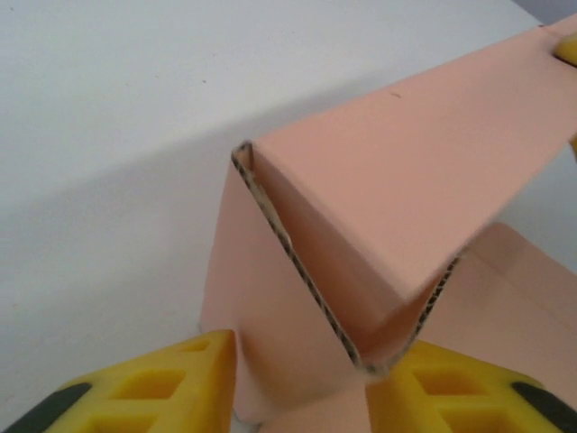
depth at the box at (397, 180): 7 cm
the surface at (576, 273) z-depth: 22 cm
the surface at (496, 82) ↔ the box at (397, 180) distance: 5 cm
